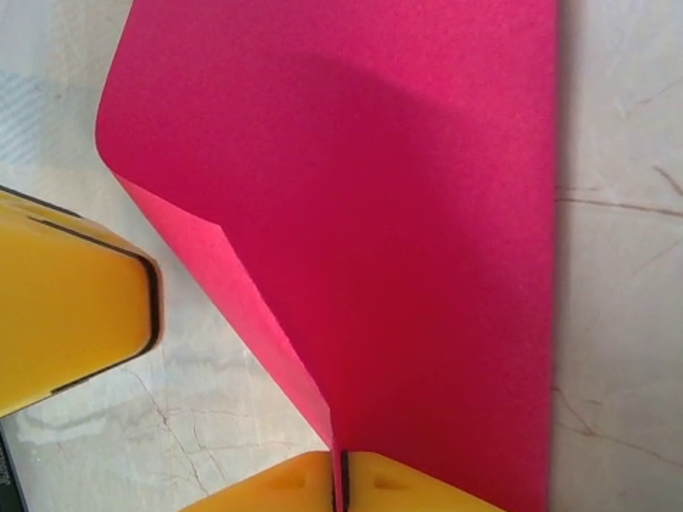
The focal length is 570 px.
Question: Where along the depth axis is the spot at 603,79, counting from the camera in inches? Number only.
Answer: 2.8

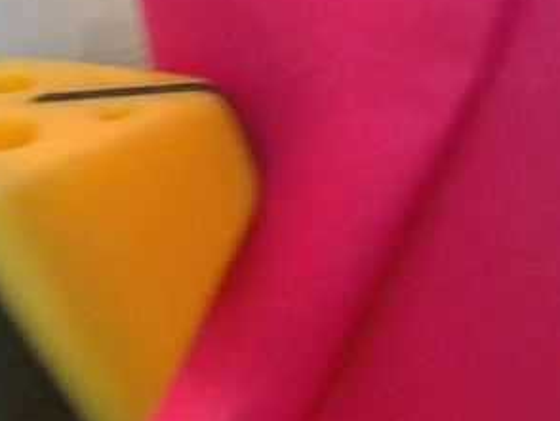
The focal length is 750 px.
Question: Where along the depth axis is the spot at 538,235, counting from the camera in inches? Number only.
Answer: 3.1

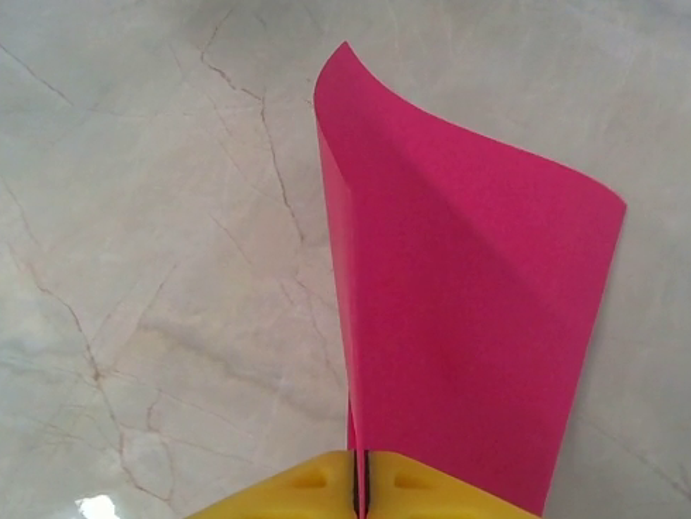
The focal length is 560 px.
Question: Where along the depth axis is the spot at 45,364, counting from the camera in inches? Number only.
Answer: 6.1

